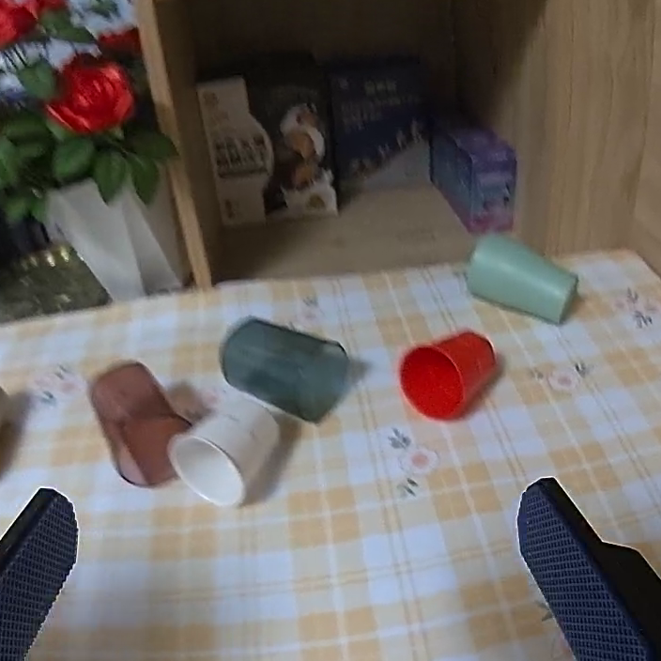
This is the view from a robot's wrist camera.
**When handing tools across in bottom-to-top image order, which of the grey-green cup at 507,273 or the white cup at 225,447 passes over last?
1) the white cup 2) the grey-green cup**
2) the grey-green cup

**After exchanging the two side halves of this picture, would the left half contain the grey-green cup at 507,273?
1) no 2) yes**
2) yes

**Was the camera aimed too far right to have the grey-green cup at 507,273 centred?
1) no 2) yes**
1) no

